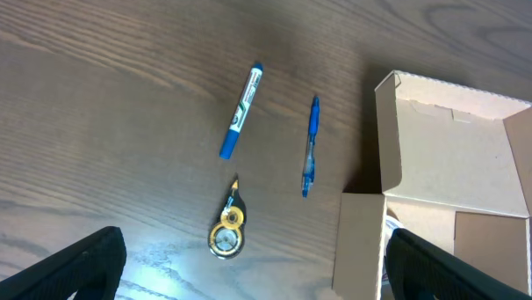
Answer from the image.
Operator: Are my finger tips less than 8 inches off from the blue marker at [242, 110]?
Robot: no
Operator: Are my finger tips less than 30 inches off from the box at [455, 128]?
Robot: yes
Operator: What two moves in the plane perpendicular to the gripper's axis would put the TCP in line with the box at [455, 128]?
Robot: right 9.7 inches, down 2.6 inches
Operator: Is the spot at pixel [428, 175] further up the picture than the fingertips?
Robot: yes
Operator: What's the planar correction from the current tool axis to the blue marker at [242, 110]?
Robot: left 0.6 inches, down 2.3 inches
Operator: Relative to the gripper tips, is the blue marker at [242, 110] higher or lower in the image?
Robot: higher
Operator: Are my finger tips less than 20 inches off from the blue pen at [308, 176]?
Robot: yes
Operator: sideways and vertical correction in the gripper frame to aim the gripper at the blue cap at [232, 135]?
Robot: left 1.1 inches, down 3.5 inches
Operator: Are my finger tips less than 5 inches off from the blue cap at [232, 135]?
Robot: no
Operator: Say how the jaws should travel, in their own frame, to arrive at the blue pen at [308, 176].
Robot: right 3.0 inches, down 5.7 inches, forward 10.5 inches
